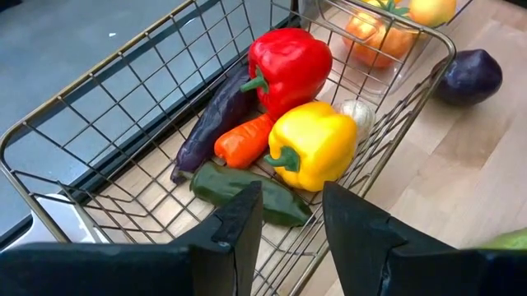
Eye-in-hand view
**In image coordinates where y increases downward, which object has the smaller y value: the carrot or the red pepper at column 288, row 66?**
the red pepper

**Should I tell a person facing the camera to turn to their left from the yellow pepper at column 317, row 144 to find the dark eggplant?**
no

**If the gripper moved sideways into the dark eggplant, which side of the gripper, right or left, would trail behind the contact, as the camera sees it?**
right

